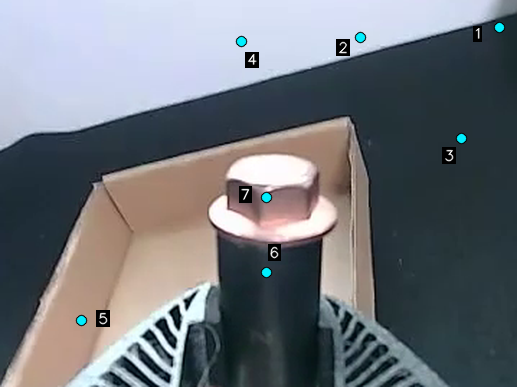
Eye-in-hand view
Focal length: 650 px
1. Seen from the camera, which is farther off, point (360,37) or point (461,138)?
point (360,37)
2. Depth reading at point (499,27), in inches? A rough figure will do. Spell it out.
eighteen inches
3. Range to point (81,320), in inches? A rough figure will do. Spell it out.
fourteen inches
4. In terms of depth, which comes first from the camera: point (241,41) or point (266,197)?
point (266,197)
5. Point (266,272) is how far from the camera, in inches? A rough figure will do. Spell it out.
four inches
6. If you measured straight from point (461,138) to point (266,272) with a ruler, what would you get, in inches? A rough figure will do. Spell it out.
twelve inches
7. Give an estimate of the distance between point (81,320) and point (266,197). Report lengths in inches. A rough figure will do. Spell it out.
eleven inches
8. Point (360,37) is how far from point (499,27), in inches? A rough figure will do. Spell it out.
four inches
